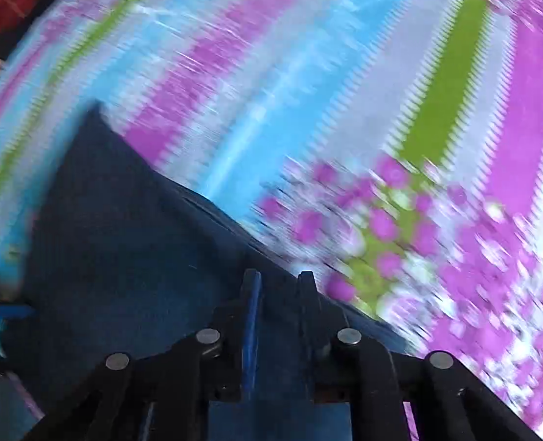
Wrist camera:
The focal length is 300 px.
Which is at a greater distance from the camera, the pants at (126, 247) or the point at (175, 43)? The point at (175, 43).
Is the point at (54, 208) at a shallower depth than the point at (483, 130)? Nope.
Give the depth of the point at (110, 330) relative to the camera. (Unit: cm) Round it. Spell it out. Seventeen centimetres.
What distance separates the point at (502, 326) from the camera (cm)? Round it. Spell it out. Fifteen centimetres.
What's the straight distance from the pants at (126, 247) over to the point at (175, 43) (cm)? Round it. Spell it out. Twenty-two centimetres.
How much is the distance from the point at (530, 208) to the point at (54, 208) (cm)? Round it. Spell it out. Thirty-eight centimetres.
